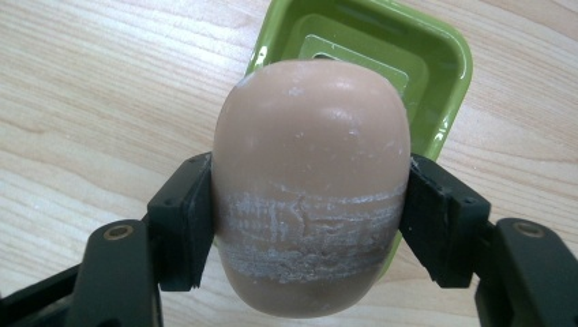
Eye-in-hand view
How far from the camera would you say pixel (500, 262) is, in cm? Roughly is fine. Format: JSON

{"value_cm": 6}

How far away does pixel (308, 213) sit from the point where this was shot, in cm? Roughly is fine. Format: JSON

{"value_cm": 7}

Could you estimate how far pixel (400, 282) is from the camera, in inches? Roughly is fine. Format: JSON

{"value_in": 7}

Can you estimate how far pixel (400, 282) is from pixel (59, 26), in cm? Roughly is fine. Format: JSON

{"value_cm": 24}

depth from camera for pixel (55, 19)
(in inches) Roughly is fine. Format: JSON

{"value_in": 6}

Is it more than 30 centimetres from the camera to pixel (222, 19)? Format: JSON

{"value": false}

